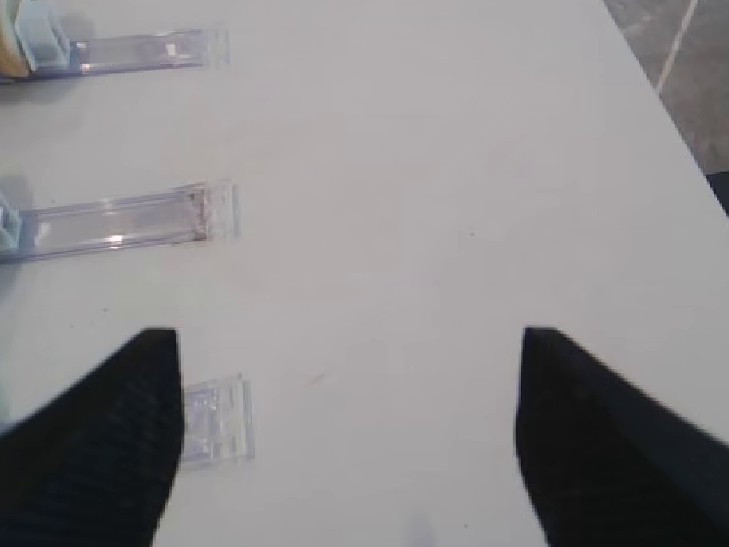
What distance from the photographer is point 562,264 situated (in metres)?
0.38

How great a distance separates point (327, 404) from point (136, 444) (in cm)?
23.9

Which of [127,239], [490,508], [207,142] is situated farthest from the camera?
[207,142]

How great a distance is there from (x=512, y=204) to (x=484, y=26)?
164mm

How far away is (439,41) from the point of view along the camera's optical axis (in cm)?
48.6

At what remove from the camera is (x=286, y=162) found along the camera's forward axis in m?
0.42

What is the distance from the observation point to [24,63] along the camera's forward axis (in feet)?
1.43

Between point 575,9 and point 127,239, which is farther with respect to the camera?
point 575,9

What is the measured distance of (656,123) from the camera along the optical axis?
439 millimetres

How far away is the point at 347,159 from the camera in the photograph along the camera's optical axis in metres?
0.42

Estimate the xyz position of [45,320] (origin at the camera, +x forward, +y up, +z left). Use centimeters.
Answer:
(36.1, -2.3, 16.1)

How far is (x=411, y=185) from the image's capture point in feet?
1.35

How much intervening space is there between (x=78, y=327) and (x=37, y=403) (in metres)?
0.04

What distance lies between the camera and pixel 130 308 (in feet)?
1.20

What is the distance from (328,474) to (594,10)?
379 mm

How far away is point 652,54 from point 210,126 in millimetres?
1505

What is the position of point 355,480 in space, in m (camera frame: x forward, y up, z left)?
(0.315, -0.089, 0.004)

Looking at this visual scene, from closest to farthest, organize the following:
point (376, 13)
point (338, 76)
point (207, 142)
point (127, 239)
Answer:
1. point (127, 239)
2. point (207, 142)
3. point (338, 76)
4. point (376, 13)

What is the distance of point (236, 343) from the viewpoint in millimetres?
353

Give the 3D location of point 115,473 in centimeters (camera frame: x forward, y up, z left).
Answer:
(9.3, -2.5, 3.2)

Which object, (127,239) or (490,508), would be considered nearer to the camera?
(490,508)

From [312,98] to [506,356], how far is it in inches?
8.33

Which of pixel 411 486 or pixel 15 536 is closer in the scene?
pixel 15 536
